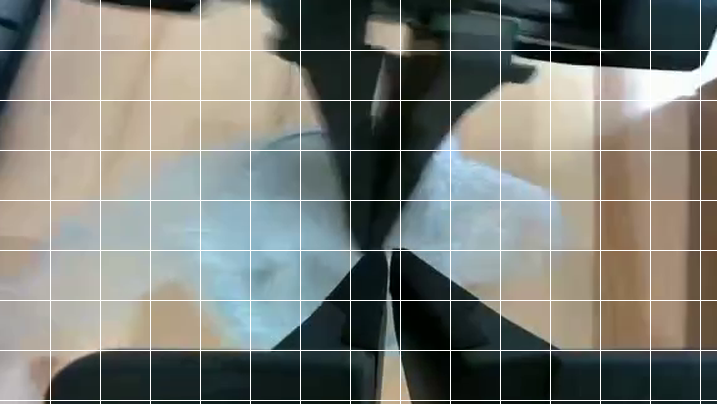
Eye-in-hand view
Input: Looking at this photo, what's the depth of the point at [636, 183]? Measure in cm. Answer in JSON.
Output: {"value_cm": 25.5}
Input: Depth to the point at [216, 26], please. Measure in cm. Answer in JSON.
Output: {"value_cm": 26.1}
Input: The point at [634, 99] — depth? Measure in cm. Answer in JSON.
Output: {"value_cm": 26.7}
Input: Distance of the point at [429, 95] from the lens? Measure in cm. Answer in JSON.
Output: {"value_cm": 11.7}
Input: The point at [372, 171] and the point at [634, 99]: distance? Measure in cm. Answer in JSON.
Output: {"value_cm": 22.2}
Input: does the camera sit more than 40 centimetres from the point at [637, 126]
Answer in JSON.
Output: {"value": false}
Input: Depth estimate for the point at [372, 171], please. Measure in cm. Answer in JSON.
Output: {"value_cm": 14.8}
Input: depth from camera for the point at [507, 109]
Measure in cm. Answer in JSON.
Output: {"value_cm": 25.9}
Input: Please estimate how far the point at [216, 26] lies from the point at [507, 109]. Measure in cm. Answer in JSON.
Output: {"value_cm": 19.4}
